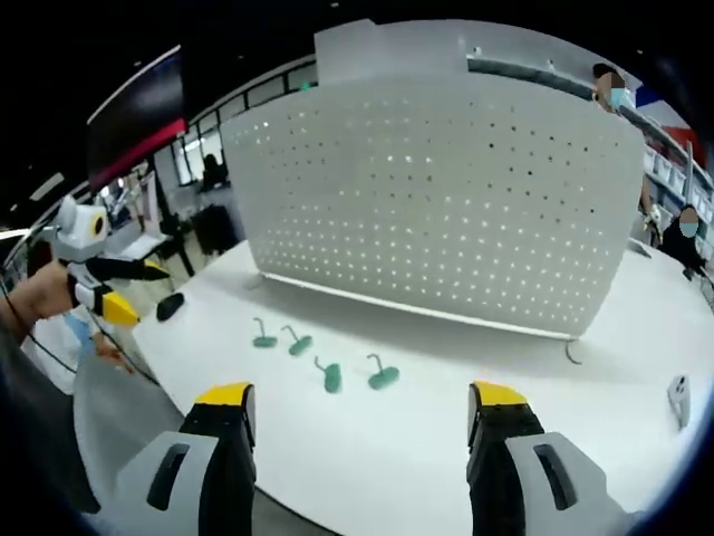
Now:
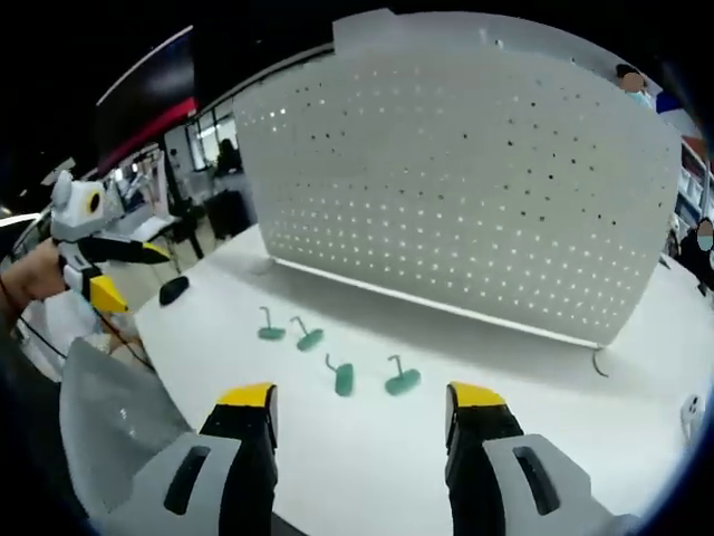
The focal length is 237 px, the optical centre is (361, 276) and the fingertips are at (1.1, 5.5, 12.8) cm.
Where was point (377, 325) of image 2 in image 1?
[361, 330]
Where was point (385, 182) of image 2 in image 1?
[364, 202]
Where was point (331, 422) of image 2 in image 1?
[322, 418]
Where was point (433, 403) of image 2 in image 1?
[413, 397]
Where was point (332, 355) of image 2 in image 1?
[320, 357]
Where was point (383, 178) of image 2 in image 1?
[362, 198]
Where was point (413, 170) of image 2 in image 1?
[393, 191]
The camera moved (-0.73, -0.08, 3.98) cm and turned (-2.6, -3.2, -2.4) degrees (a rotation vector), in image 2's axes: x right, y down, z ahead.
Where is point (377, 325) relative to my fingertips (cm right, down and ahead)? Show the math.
In image 1: (361, 330)
Lens distortion: small
Without the rotation = (361, 330) rotated by (2.6, 3.2, 2.4) degrees = (372, 319)
Parallax in y = 319 − 325 = -6 px, too small to triangulate
Estimated depth ≈ 34.6 cm
Right of the camera ≈ 2.4 cm
Down from the camera ≈ 7.3 cm
From the fingertips = (right, down, depth) − fingertips = (2.4, 7.3, 34.6) − (1.1, 5.5, 12.8) = (1.3, 1.8, 21.8) cm
Between the fingers? no
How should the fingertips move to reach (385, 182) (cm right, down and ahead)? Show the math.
In image 1: (364, 202)
Lens distortion: small
Without the rotation = (364, 202) rotated by (2.6, 3.2, 2.4) degrees = (381, 190)
Parallax in y = 190 − 182 = 8 px, too small to triangulate
Estimated depth ≈ 28.7 cm
Right of the camera ≈ 3.1 cm
Down from the camera ≈ -12.0 cm
From the fingertips = (right, down, depth) − fingertips = (3.1, -12.0, 28.7) − (1.1, 5.5, 12.8) = (2.0, -17.5, 15.9) cm
Between the fingers? no
